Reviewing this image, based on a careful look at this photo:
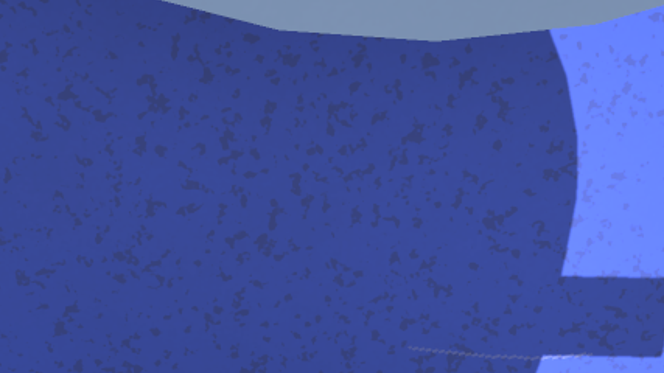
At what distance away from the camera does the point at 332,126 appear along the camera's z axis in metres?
0.091

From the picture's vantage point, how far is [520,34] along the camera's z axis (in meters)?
0.089

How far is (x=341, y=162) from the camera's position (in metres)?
0.092

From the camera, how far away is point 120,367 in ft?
0.323

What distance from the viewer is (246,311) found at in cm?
9.7

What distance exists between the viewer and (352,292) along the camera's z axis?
3.81 inches

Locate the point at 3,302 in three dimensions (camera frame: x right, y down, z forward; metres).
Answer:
(-0.043, 0.015, 0.096)

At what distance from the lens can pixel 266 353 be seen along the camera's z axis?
0.324ft

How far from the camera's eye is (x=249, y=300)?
0.097 m

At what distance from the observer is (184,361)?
0.323 ft
